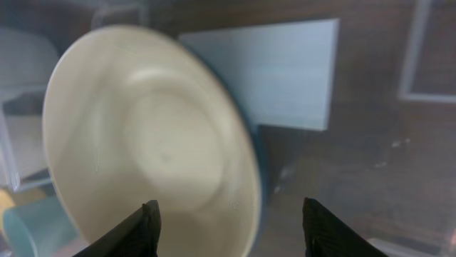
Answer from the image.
fingertip plane to the white bowl @ column 147, row 142	128 mm
sideways alignment to the white bowl @ column 147, row 142	77 mm left
